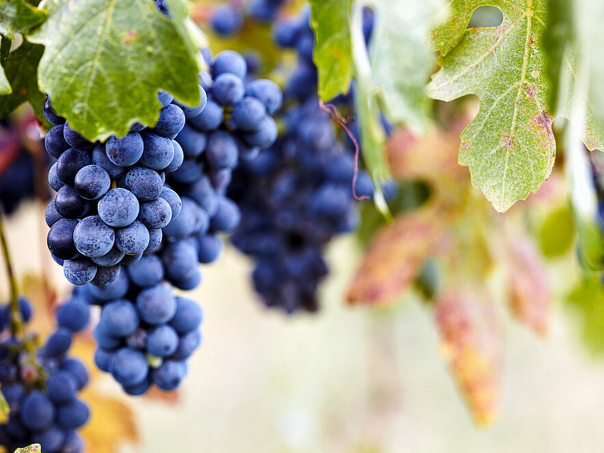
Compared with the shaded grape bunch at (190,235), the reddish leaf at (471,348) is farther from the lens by 140 mm.
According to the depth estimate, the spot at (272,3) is 559 mm from the camera.
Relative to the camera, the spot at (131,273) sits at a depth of 357 mm.
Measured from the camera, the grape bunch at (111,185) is 332 mm away.
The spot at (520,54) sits 343 mm from the camera.
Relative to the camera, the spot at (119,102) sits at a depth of 313 mm.
